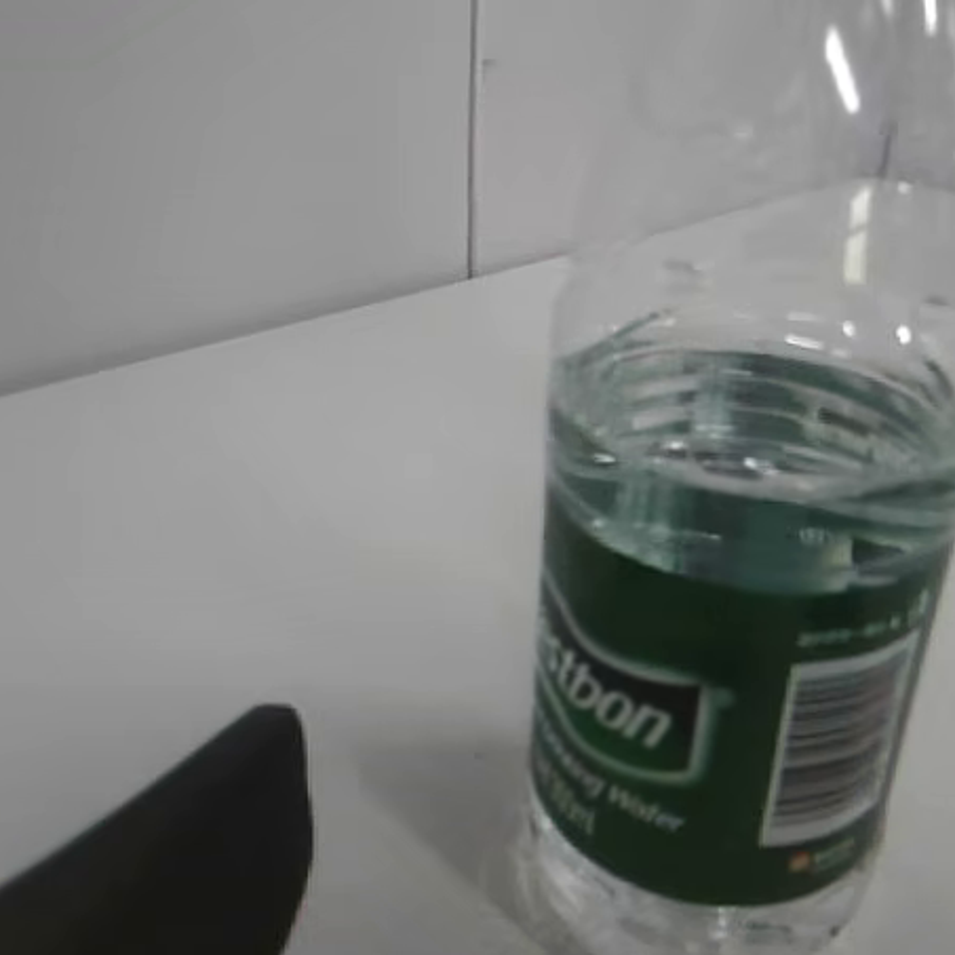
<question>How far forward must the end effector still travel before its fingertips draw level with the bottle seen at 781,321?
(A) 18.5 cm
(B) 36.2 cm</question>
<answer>(B)</answer>
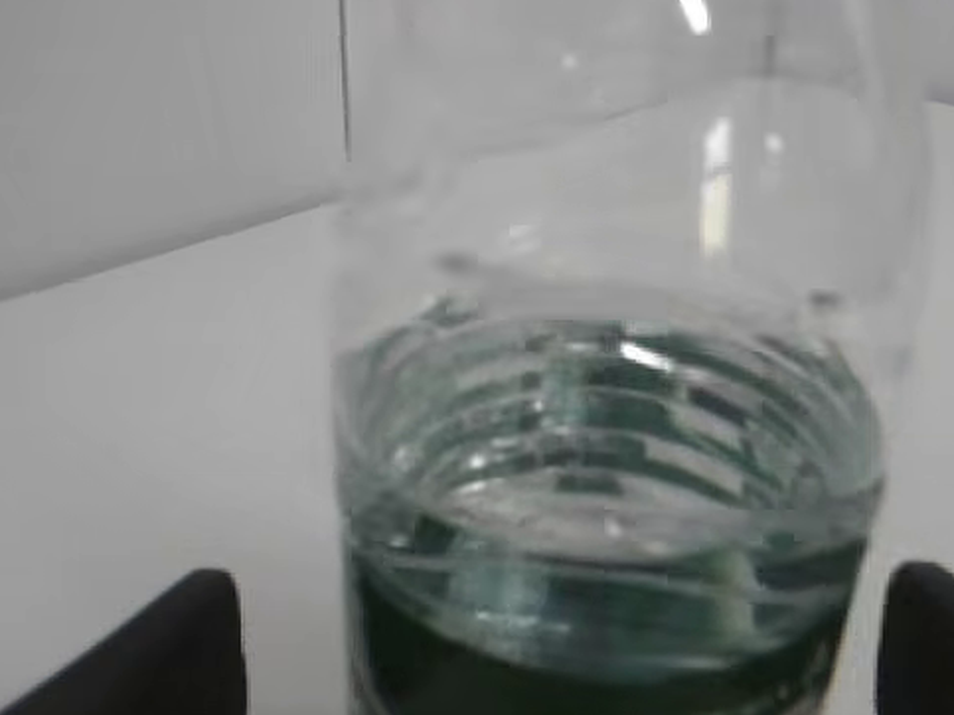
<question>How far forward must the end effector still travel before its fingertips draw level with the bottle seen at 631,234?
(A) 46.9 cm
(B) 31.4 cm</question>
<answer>(B)</answer>
